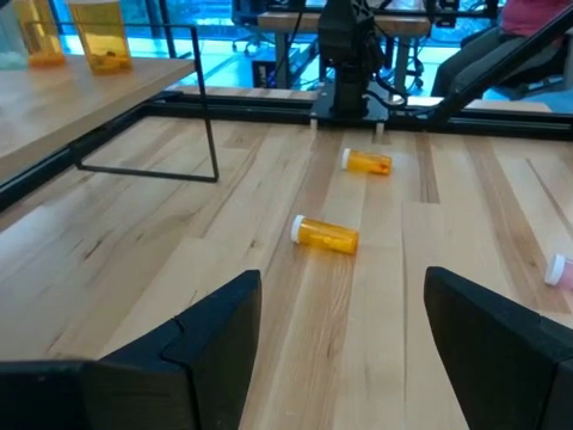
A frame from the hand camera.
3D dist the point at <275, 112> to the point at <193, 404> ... 63 cm
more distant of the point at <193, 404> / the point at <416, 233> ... the point at <416, 233>
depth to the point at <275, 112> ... 65 cm
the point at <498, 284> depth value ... 33 cm
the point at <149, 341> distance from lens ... 7 cm
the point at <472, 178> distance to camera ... 48 cm
